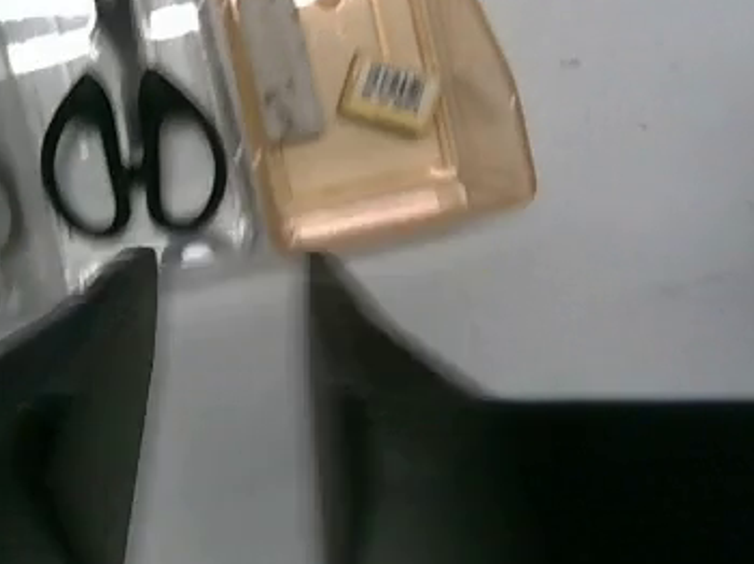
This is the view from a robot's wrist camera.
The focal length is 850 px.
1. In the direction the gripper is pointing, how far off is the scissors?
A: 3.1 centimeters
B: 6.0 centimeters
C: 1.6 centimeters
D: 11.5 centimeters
D
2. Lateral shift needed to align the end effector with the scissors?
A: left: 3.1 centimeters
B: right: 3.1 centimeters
A
